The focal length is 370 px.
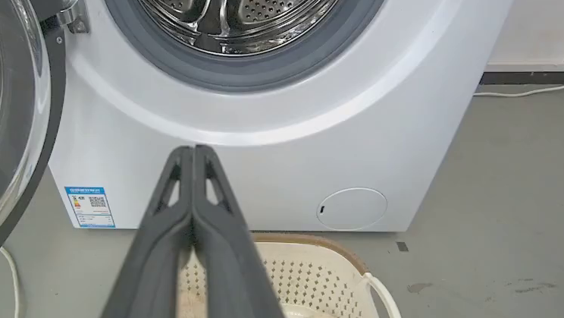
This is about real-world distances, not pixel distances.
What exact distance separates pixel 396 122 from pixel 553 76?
901mm

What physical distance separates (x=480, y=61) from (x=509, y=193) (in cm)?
47.1

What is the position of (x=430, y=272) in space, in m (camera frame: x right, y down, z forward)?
(0.246, 0.193, 0.704)

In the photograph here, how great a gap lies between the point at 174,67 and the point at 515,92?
1.06 meters

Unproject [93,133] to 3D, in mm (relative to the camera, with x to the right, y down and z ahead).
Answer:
(-273, -36, 498)

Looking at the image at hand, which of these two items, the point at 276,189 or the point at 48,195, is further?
the point at 48,195

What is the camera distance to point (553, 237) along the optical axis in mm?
789

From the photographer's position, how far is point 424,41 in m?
0.48

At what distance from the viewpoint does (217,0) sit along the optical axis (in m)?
0.76

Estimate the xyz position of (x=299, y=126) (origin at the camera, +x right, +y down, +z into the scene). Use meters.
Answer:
(0.022, -0.047, 0.548)

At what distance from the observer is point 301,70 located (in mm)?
496

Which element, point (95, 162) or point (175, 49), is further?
point (95, 162)

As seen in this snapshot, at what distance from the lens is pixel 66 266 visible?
0.61 m

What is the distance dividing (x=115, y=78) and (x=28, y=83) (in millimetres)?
194

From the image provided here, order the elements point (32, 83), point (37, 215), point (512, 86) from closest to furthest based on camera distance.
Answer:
point (32, 83) → point (37, 215) → point (512, 86)

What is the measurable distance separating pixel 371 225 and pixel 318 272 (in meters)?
0.18

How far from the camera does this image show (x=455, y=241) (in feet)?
2.49

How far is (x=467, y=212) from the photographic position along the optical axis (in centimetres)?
81.7

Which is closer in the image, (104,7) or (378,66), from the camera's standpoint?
(104,7)

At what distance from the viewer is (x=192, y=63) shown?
478mm

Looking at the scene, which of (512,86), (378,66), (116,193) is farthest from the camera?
(512,86)

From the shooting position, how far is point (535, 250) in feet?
2.50

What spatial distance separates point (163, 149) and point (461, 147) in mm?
732
